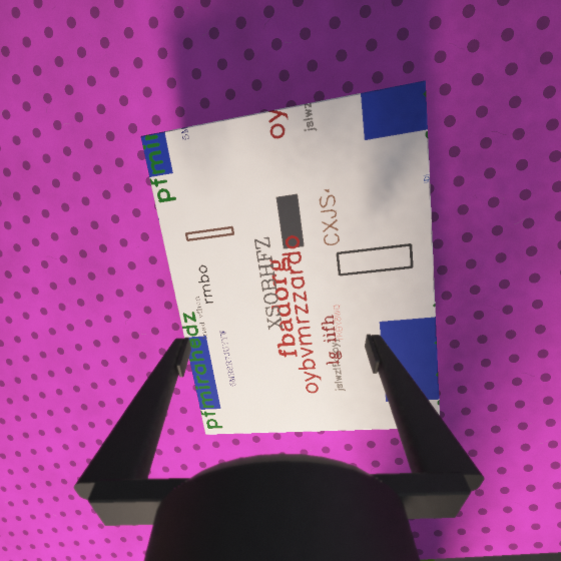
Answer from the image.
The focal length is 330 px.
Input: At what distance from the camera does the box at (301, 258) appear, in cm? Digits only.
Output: 19.1
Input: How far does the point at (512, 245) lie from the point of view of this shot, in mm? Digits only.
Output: 230
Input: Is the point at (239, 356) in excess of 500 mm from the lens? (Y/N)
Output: N.
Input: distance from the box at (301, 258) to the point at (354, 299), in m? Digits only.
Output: 0.038
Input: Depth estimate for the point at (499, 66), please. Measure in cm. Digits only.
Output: 20.7
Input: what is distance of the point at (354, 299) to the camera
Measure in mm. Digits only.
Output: 192
